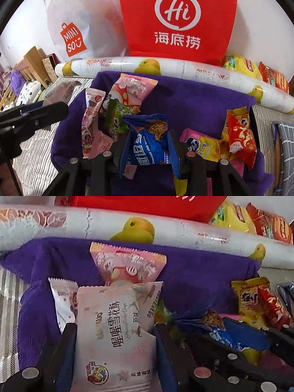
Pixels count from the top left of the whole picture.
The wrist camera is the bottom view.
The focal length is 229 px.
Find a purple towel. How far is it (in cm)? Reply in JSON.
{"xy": [46, 329], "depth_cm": 16.8}
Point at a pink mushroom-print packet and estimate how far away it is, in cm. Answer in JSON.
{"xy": [126, 265], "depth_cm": 21.0}
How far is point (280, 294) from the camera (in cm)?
37.3
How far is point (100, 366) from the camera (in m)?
0.100
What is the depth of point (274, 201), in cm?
48.5
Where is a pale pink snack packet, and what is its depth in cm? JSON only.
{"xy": [116, 344], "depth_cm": 10.3}
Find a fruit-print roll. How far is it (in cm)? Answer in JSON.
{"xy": [31, 227], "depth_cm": 22.0}
